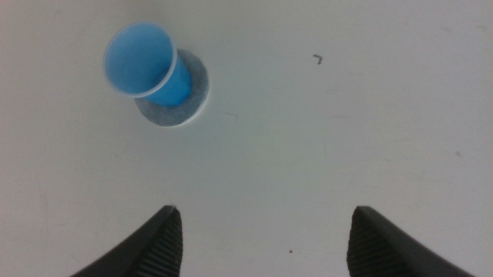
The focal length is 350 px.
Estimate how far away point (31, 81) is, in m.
0.442
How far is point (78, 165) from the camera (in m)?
0.407
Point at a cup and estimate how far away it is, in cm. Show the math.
Location: (148, 74)
Edge pixels: (122, 29), (165, 105)
Apparent size = √((165 − 122)² + (105 − 29)²) = 87 px
Real size ≈ 8.5 cm
Depth = focal length × real size / apparent size = 350 × 8.5 / 87 = 34.2 cm
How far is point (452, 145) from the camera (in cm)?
34.5
